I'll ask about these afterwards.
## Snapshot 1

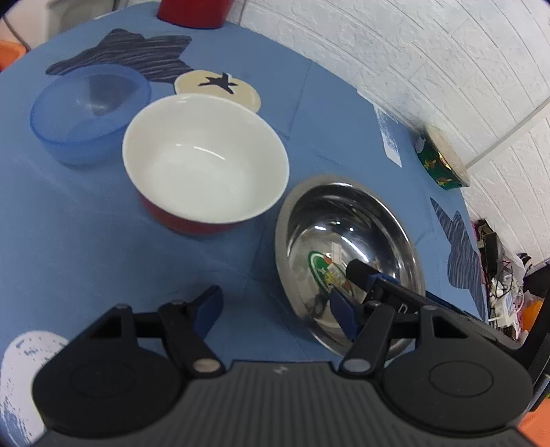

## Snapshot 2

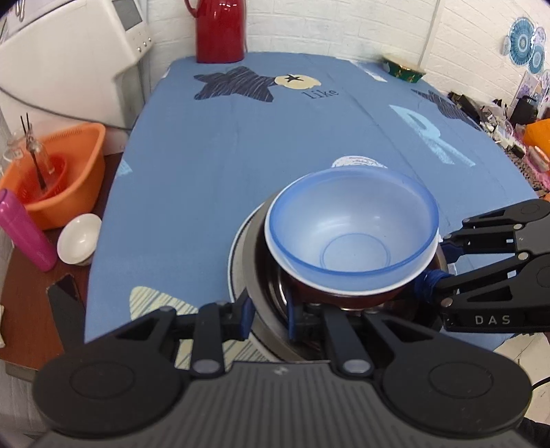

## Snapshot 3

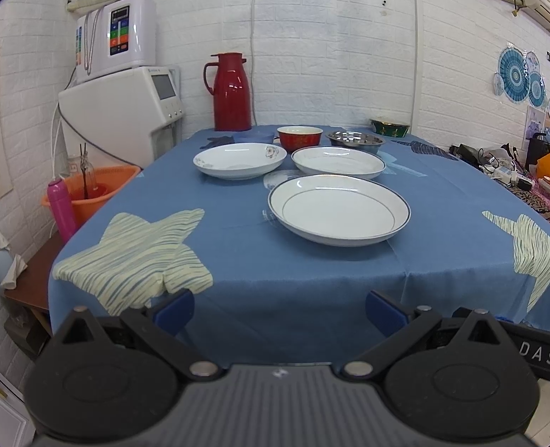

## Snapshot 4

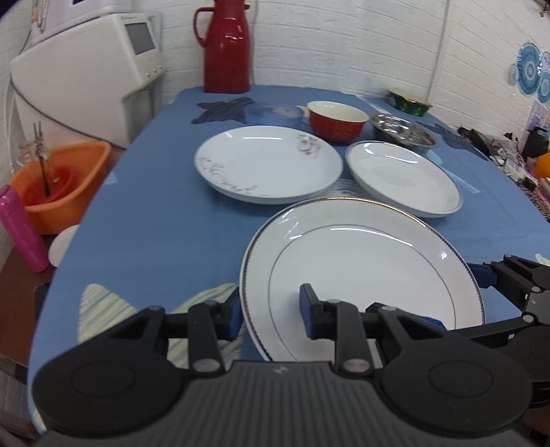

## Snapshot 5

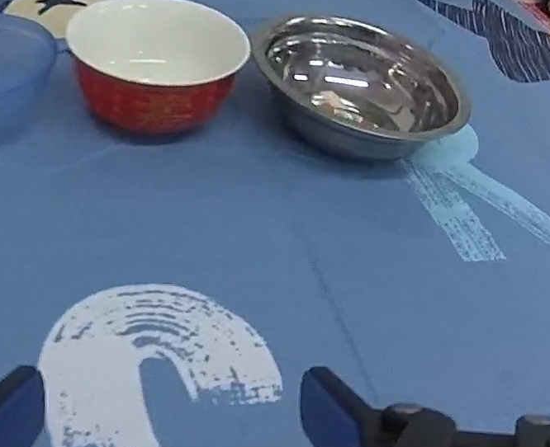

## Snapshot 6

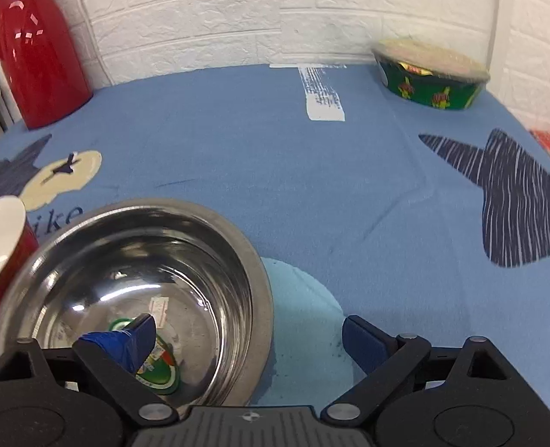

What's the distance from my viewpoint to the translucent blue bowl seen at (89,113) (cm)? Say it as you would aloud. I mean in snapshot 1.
Seventeen centimetres

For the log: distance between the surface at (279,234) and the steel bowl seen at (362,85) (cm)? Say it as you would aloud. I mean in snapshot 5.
Fifteen centimetres

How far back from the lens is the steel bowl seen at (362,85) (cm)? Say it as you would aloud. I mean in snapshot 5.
Forty-two centimetres

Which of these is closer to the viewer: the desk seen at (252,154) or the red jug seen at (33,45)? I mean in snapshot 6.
The desk

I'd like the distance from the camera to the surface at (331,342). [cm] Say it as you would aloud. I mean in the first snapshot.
Thirteen centimetres

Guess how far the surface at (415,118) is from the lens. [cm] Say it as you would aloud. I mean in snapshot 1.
Fifty centimetres

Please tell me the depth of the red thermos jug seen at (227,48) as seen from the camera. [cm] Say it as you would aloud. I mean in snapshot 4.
Fifty-five centimetres

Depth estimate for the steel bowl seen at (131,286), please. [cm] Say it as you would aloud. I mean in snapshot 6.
Sixteen centimetres

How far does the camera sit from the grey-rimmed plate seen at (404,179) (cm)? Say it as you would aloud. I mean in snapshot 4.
Thirty-five centimetres

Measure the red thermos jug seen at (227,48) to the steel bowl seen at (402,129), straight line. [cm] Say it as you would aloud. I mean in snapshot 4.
Forty-nine centimetres

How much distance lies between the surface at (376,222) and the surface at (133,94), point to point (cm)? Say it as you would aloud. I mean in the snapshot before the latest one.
Fifteen centimetres

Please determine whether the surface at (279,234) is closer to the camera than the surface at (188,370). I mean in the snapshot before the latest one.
Nope

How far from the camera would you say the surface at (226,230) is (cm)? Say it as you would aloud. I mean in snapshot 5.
Thirty-two centimetres

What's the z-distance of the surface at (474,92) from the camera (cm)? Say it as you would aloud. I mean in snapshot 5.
Fifty centimetres

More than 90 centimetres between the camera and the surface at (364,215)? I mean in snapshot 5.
Nope

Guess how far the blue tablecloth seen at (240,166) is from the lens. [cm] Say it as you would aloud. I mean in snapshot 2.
Thirty-one centimetres

